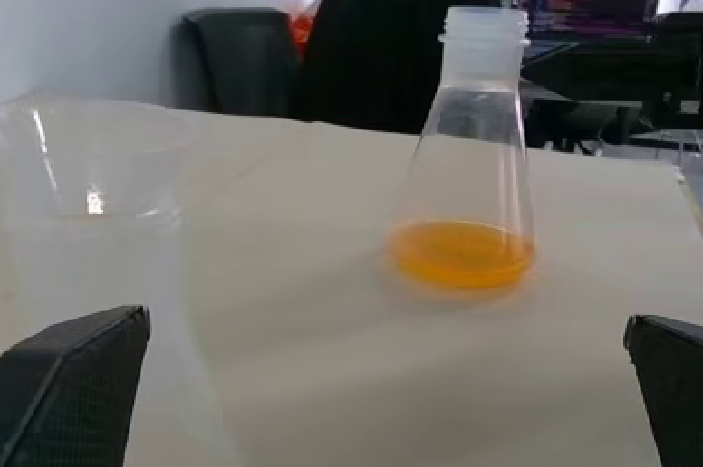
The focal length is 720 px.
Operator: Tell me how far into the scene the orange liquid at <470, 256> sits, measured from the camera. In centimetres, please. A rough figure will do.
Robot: 38 cm
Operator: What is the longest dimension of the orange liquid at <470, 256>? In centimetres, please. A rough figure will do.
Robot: 8 cm
